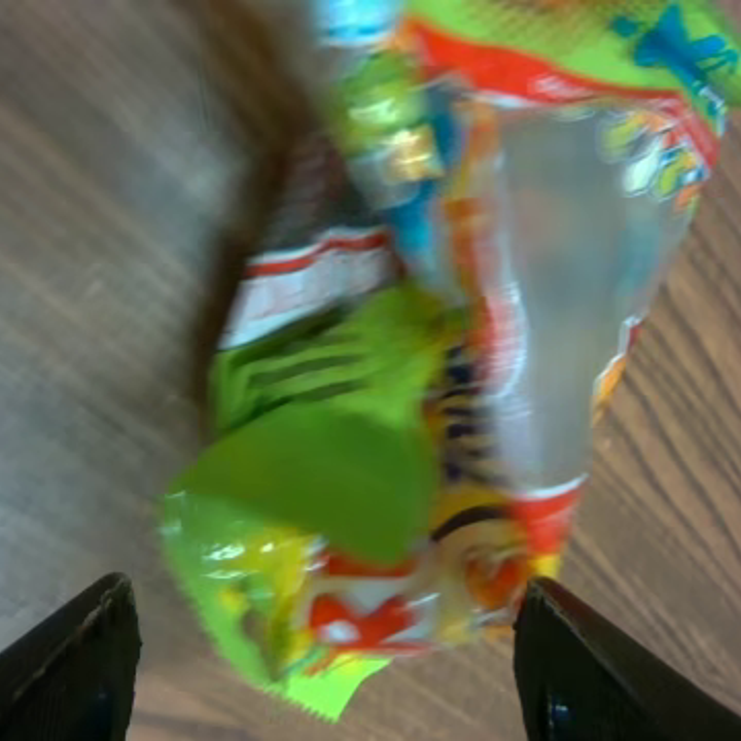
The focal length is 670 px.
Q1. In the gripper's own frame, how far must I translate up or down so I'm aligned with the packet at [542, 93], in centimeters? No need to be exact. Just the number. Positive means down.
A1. -7

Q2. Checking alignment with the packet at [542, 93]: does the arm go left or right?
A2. right

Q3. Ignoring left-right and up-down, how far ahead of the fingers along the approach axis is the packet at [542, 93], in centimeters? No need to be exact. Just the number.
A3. 4

